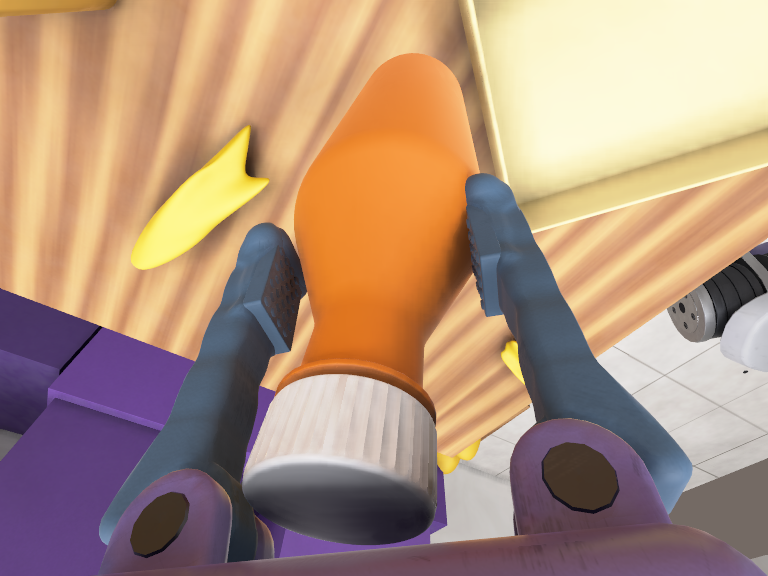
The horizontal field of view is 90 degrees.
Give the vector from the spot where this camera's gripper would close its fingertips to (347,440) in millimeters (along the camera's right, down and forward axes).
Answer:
(-3, 40, -76)

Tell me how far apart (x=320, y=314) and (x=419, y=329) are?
24 mm

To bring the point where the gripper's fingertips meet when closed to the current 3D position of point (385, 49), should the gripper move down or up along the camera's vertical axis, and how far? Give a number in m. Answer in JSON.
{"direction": "up", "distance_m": 0.181}

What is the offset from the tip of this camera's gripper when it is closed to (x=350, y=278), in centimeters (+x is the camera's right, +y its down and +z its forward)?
(-0.6, 1.5, -4.2)

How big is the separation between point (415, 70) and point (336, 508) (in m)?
0.199

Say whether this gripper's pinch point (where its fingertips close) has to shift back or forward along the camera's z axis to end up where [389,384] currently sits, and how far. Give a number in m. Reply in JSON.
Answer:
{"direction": "back", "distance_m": 0.066}

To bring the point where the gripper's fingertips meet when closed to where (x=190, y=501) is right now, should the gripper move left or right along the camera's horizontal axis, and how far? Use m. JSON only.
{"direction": "left", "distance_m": 0.029}

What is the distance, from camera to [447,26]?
0.308m

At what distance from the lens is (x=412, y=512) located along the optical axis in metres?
0.064

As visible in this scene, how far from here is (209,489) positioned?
0.210ft

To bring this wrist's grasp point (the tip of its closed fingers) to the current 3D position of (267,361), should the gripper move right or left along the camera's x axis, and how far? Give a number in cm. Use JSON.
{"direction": "left", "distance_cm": 3.1}

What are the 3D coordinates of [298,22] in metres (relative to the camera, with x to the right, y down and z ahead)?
(-0.069, -0.214, 0.311)

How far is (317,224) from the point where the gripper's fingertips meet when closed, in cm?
3.0

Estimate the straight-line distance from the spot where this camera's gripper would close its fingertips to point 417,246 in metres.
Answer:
0.038

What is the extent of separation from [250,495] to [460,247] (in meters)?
0.079

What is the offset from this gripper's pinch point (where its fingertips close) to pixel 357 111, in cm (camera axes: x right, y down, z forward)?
(-0.8, -5.2, 1.5)

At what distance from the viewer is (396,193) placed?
105 millimetres

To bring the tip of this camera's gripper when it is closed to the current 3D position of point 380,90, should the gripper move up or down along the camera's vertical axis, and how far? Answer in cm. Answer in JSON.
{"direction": "up", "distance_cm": 6.9}

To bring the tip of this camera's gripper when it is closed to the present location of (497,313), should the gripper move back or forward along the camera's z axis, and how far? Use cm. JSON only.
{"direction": "back", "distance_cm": 2.7}

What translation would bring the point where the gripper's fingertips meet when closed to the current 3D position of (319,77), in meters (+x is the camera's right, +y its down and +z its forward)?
(-0.053, -0.166, 0.200)
